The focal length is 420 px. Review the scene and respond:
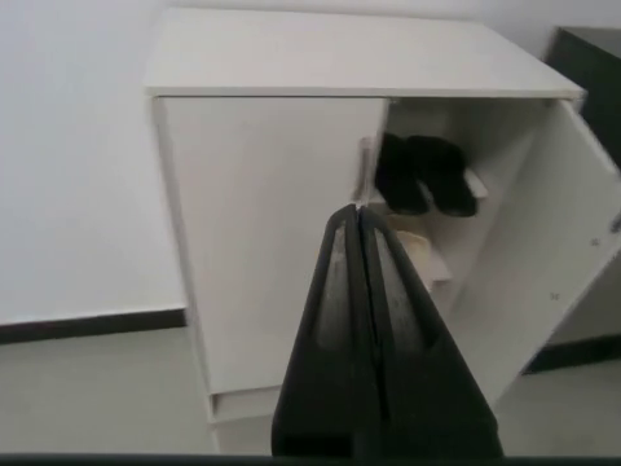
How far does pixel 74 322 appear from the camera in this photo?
1.064 meters

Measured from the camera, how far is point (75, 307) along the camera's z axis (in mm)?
1076

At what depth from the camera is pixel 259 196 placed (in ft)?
1.763

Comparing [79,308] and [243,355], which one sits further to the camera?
[79,308]

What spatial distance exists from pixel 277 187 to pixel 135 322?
29.13 inches

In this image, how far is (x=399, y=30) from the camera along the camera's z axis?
2.010 ft

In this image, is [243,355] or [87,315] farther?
[87,315]

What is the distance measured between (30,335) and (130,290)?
0.910 ft

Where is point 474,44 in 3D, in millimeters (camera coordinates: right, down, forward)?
(232, -266, 598)

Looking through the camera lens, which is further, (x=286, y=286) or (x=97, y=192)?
(x=97, y=192)

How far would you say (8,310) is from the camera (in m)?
1.056

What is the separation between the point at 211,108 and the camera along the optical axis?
1.464 ft

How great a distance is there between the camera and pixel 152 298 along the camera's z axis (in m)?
1.067

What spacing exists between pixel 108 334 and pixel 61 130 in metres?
0.515

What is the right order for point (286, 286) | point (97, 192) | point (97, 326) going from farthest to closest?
point (97, 326)
point (97, 192)
point (286, 286)

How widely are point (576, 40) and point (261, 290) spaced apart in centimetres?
68.8

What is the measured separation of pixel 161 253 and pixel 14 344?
413 mm

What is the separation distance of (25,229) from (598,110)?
3.670 ft

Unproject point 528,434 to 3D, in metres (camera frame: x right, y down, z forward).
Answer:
(0.486, 0.449, 0.925)

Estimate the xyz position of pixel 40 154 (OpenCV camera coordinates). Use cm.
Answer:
(-48.4, -14.1, 78.0)

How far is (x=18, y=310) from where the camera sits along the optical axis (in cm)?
106.0

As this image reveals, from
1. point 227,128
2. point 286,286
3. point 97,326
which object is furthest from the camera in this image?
point 97,326

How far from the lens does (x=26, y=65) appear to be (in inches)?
26.53
